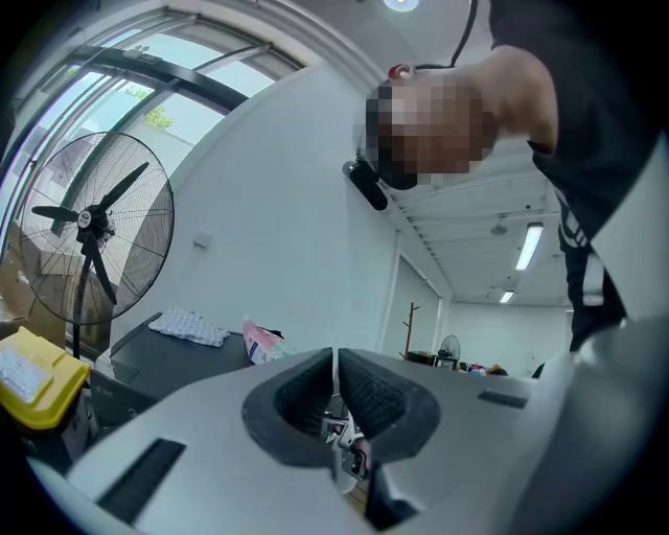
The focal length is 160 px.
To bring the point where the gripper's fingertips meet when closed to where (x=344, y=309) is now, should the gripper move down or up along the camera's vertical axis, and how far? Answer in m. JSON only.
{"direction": "down", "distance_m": 0.373}

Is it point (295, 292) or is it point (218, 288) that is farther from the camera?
point (295, 292)

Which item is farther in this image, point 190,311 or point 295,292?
point 295,292

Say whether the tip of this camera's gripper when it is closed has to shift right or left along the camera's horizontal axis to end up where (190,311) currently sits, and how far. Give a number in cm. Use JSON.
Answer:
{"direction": "left", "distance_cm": 61.9}

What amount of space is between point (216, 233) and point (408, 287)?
9.104 ft

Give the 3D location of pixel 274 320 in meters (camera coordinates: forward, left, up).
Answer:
(1.113, 0.454, -0.394)

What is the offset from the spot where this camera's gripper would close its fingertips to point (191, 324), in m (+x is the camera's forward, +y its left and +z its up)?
(0.323, 0.520, -0.149)

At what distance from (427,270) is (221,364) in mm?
3561

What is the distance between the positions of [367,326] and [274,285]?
4.019 ft

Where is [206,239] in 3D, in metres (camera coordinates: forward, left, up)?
(0.826, 0.808, 0.179)

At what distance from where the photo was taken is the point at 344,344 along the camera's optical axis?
5.127 feet

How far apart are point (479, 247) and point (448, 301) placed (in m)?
3.061

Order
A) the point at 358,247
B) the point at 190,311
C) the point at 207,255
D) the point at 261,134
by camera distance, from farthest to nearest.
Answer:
the point at 358,247 → the point at 261,134 → the point at 207,255 → the point at 190,311

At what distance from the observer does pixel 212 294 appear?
84.9cm

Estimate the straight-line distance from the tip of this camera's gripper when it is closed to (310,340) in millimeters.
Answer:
1347

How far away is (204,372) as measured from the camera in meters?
0.265

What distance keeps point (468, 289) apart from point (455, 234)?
3277mm

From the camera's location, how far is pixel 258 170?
1.036 meters

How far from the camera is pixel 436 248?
2903 mm

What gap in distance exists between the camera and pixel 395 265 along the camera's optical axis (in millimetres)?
2199

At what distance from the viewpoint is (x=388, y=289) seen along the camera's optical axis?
2120 millimetres

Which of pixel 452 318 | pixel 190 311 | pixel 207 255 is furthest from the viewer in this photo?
pixel 452 318

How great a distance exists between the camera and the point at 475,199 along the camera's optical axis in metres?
1.530

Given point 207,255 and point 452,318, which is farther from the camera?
point 452,318

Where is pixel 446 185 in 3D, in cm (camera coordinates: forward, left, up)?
(155.3, -136.3, 100.9)

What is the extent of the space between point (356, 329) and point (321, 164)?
179.5 cm

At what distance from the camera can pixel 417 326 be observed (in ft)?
9.950
